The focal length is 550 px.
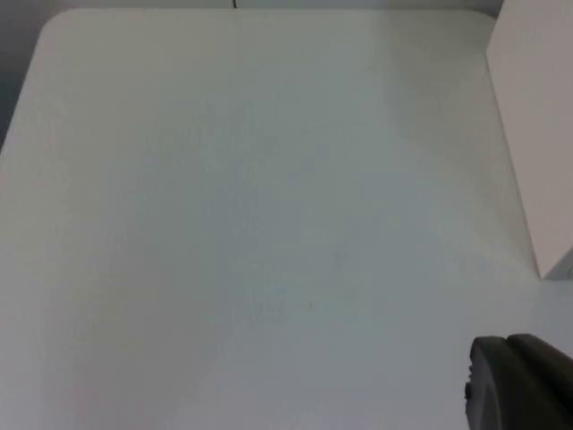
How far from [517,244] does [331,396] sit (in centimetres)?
20.9

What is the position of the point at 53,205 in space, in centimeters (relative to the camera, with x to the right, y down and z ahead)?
(-21.7, -1.8, 50.6)

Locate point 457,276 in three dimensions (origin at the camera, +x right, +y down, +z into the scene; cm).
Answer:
(14.1, 4.3, 46.4)

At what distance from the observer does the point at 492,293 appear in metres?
0.456

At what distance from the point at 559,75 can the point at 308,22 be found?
29.1cm

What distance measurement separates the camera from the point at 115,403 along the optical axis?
420 mm

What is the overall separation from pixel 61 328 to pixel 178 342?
97mm

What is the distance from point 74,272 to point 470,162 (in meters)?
0.370

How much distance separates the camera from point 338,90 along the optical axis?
566 mm

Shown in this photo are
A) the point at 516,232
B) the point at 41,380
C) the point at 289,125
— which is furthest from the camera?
the point at 289,125

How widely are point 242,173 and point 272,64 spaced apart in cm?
14.0

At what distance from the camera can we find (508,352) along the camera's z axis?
4.21 inches

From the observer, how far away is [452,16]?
2.007ft

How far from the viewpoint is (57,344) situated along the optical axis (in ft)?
1.454

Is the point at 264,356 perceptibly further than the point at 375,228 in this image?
No

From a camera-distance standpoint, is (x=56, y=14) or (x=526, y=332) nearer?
(x=526, y=332)

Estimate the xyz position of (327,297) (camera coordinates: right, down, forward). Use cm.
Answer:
(3.1, 6.1, 45.7)

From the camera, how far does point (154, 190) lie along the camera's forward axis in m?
0.512

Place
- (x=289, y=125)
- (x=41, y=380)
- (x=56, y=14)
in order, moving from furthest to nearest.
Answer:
(x=56, y=14)
(x=289, y=125)
(x=41, y=380)

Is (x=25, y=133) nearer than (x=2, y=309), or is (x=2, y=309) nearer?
(x=2, y=309)

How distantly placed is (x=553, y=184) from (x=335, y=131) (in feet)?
0.668

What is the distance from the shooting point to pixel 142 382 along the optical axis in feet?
1.402

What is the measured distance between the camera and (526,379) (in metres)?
0.096
